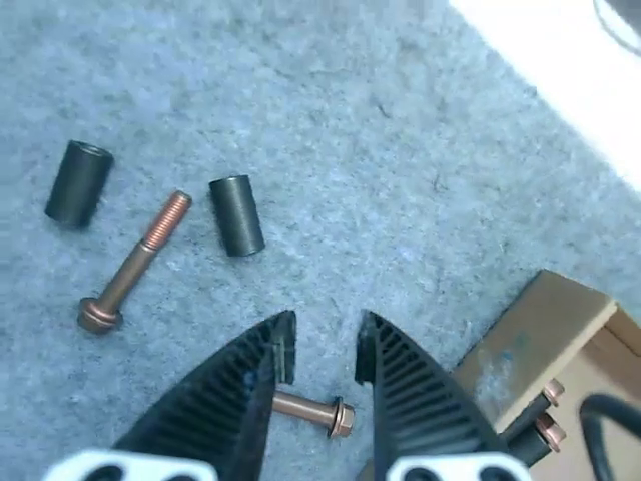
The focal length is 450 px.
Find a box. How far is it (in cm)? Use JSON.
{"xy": [530, 321], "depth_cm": 20.6}
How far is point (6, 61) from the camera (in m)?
0.19
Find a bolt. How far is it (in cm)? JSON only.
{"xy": [310, 409], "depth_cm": 22.1}
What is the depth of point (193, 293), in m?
0.22
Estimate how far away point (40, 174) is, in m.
0.20
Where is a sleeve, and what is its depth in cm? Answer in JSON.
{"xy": [236, 213], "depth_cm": 19.7}
